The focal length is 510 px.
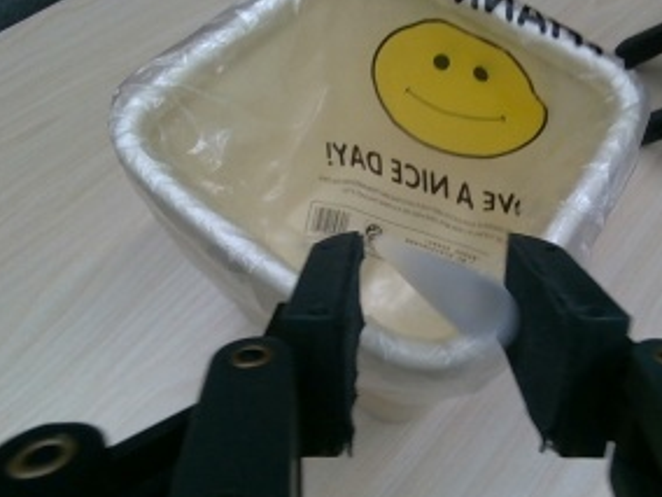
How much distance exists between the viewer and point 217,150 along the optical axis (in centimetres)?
20.7

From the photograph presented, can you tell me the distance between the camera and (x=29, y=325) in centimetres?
31.8

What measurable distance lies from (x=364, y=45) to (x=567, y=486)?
0.829 feet

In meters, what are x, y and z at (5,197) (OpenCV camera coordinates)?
(-0.215, -0.034, 0.364)

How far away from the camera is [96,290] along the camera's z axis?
0.326 m

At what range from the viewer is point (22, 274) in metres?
0.335

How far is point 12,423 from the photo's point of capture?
11.46 inches

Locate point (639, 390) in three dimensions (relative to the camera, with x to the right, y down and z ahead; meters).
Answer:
(0.042, 0.019, 0.064)

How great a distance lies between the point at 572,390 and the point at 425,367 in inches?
2.77

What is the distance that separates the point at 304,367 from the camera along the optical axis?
7.7 centimetres

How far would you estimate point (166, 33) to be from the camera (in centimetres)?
43.6

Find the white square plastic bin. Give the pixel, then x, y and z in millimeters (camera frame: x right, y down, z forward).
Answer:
(187, 246), at (-50, -1, 188)

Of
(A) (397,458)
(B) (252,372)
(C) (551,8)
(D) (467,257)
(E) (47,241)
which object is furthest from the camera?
(C) (551,8)

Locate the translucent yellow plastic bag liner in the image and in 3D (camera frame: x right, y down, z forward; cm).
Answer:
[283, 122], at (-2.3, -6.3, 25.8)

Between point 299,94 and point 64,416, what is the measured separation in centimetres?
21.4

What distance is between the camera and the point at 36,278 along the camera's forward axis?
0.333 m

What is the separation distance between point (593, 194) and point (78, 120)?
36.6 cm

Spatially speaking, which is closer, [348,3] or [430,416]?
[348,3]

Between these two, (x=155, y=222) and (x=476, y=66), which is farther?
(x=155, y=222)
